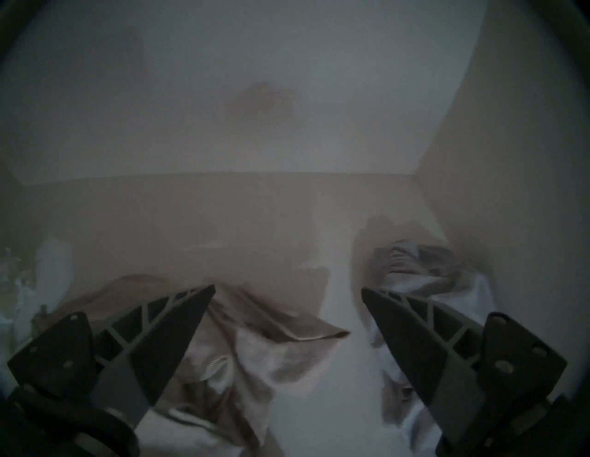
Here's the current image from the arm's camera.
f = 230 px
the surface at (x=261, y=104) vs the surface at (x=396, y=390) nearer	the surface at (x=396, y=390)
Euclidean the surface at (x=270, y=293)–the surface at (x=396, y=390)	7.6 inches
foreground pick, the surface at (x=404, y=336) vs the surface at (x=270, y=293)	the surface at (x=404, y=336)
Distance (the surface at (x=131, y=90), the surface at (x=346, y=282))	16.7 inches
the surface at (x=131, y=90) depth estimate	11.2 inches
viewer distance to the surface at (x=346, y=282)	12.4 inches
